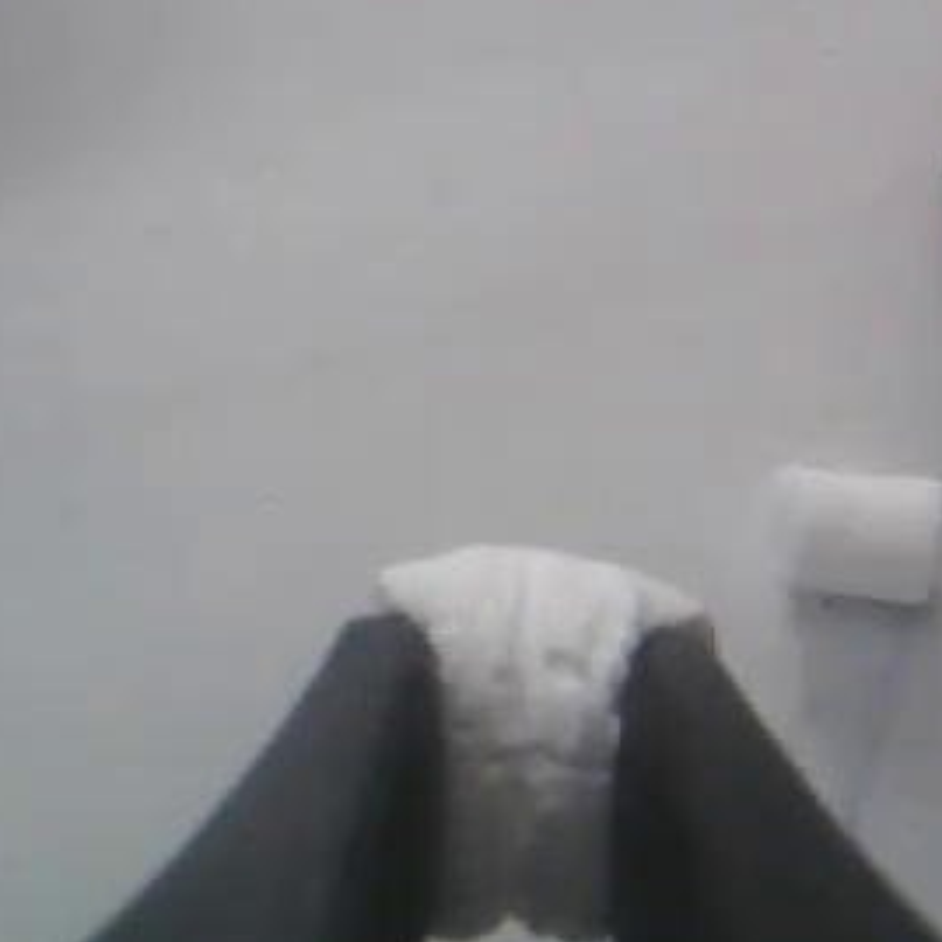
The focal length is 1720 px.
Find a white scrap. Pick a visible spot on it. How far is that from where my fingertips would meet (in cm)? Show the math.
Where the fingertips would meet: pixel (524, 762), depth ≈ 12.0 cm
White scrap: pixel (530, 618), depth ≈ 12.2 cm
Ahead = object depth - fingertip depth = 12.2 - 12.0 = 0.2 cm
Right of the fingertips ≈ 0.0 cm
Down from the fingertips ≈ -1.0 cm
Total distance = sqrt(ahead^2 + right^2 + down^2) = sqrt(0.2^2 + 0.0^2 + (-1.0)^2) = 1.0 cm
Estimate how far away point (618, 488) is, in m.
0.31
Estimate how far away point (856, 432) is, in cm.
32.0
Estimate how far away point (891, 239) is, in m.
0.33
